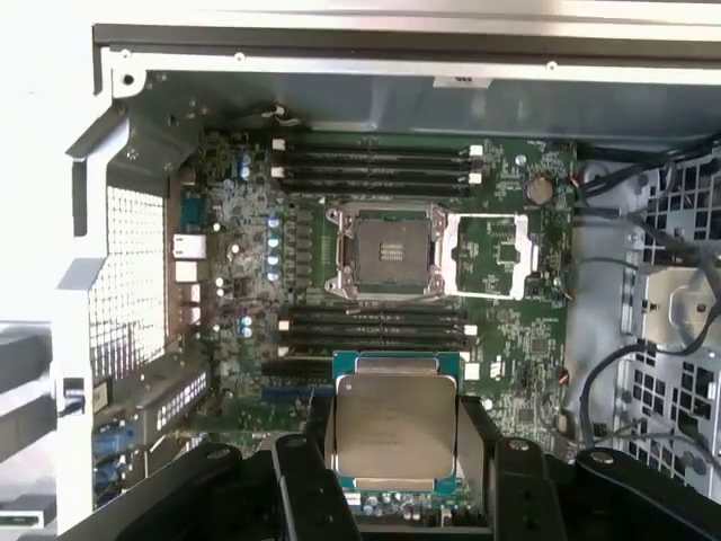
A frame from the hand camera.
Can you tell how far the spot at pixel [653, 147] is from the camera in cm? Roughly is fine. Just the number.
36
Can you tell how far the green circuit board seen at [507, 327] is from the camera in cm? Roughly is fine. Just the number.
36
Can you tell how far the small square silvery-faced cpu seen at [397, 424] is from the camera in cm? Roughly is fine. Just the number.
16
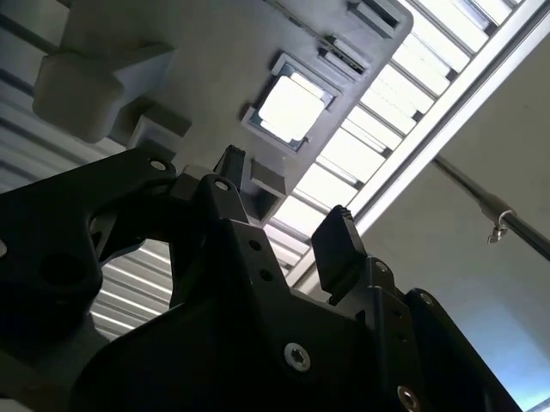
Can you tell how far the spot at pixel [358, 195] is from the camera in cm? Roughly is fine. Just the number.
33
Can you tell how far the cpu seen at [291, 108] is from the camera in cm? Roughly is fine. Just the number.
27
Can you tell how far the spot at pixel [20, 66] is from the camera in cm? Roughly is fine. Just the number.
26
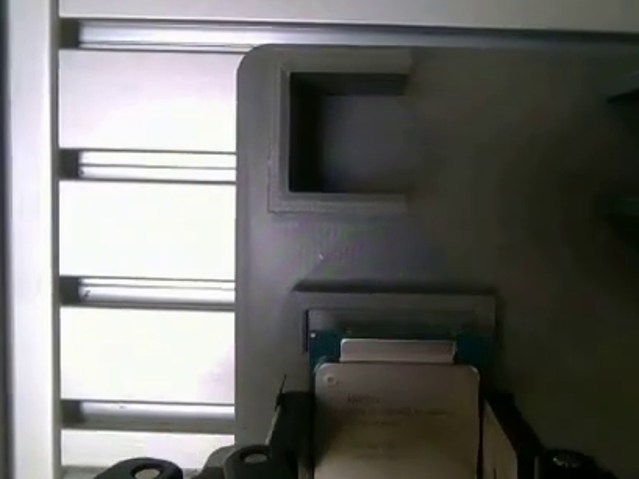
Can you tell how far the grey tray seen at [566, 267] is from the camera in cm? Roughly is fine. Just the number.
18
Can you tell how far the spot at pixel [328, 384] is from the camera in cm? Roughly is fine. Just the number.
16
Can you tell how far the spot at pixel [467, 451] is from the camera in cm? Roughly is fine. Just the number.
16
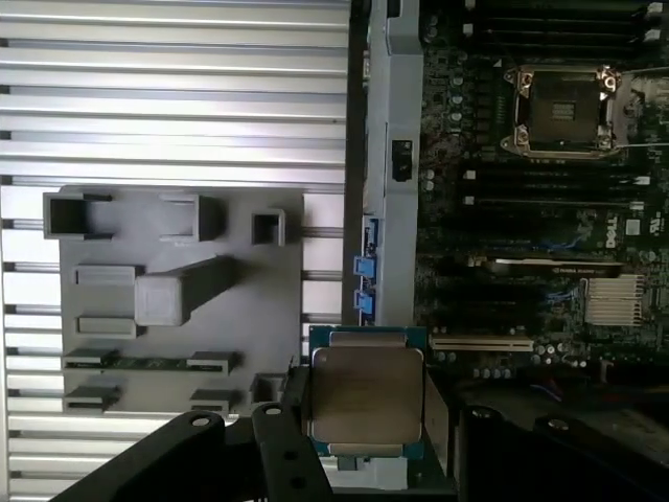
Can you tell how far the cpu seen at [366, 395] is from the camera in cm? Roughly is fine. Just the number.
16
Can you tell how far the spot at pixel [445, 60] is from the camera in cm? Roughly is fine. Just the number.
34
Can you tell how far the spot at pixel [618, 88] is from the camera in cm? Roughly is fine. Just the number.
34
